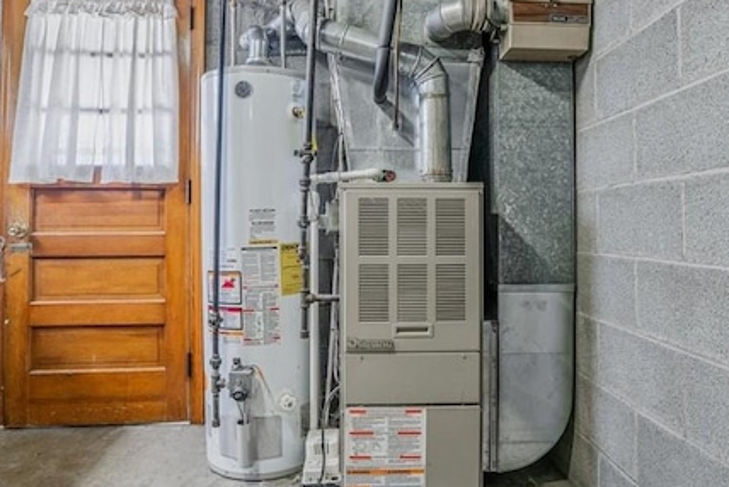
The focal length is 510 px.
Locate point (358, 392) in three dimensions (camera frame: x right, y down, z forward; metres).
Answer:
(-0.02, 0.51, 1.81)

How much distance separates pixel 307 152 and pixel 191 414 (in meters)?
1.55

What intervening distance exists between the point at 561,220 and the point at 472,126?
53 centimetres

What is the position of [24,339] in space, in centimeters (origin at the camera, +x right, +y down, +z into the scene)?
(-174, 49, 268)

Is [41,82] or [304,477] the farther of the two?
[41,82]

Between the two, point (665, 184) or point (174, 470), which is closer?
point (665, 184)

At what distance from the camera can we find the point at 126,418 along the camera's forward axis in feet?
8.92

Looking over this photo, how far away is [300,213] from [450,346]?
852 mm

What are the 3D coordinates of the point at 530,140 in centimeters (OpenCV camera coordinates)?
(67, -42, 202)

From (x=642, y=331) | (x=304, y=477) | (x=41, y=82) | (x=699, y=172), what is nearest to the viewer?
(x=699, y=172)

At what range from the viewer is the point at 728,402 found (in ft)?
4.15

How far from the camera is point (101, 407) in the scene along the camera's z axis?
2.71 meters

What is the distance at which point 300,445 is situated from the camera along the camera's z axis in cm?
225

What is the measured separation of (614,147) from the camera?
1.74 metres

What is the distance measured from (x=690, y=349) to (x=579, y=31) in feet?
3.88

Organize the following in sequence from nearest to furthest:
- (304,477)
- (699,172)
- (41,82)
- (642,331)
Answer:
1. (699,172)
2. (642,331)
3. (304,477)
4. (41,82)

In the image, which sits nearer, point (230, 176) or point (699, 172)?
point (699, 172)

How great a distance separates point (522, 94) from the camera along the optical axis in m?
2.00

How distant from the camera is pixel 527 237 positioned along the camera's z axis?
2015 mm

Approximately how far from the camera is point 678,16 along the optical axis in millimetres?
1394

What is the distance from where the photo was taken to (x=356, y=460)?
1828 millimetres

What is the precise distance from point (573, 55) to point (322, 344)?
65.3 inches

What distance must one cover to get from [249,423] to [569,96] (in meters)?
1.87
